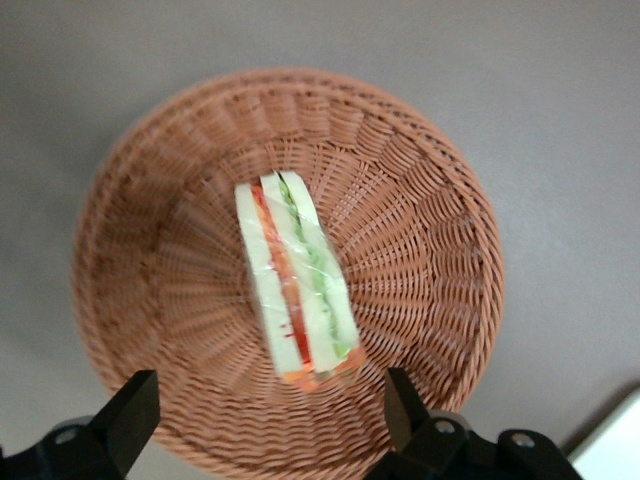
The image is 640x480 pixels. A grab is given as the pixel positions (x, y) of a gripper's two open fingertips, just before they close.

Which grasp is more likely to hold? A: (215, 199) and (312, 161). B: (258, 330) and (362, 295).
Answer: B

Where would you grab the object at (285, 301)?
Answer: [[237, 318], [376, 278]]

